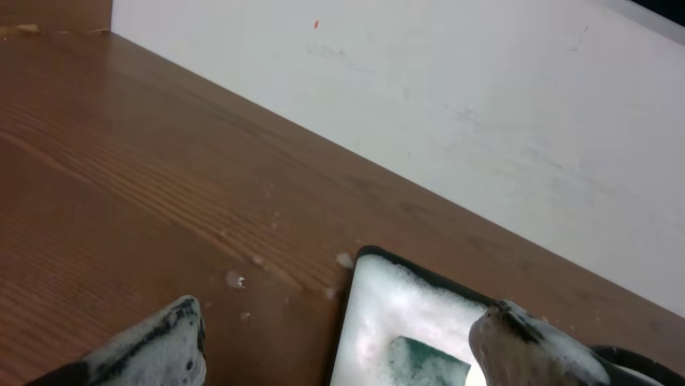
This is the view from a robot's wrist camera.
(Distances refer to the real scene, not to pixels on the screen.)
Between point (x=25, y=31) and point (x=651, y=291), the distance is 1.093 metres.
Between point (x=324, y=36) and point (x=571, y=303), the distance is 0.542 metres.
Between point (x=365, y=229) and point (x=363, y=159), the distance is 0.199 metres.
Relative to the camera, point (x=571, y=303) sits at a depth of 0.499 metres.
From the lens, point (x=25, y=31) is about 0.492 metres away.
Depth comparison of point (x=622, y=203) and point (x=365, y=229): the farther is point (x=622, y=203).
